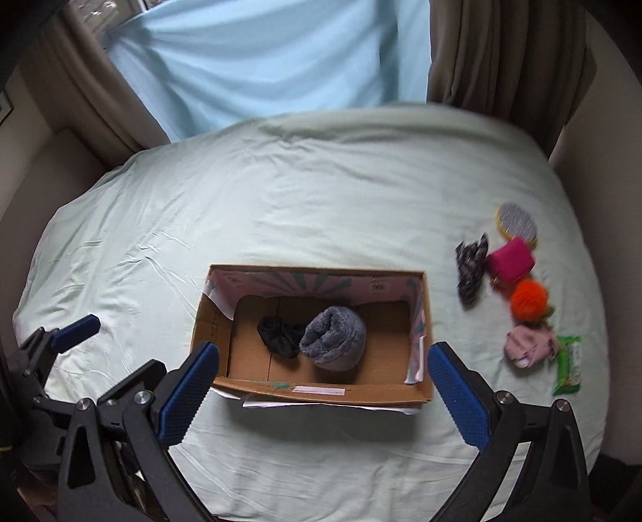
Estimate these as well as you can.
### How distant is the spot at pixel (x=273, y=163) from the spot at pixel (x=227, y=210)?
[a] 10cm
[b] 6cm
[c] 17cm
[c] 17cm

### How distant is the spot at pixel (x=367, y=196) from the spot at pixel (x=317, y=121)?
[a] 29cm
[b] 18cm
[a] 29cm

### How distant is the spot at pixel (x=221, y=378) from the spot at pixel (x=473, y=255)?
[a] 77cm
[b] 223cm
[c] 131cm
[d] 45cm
[d] 45cm

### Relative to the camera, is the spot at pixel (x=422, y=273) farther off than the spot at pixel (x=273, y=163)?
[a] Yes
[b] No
[b] No

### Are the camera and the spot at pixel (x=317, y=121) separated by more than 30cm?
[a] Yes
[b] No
[a] Yes

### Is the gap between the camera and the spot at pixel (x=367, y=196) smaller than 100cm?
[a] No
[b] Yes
[b] Yes

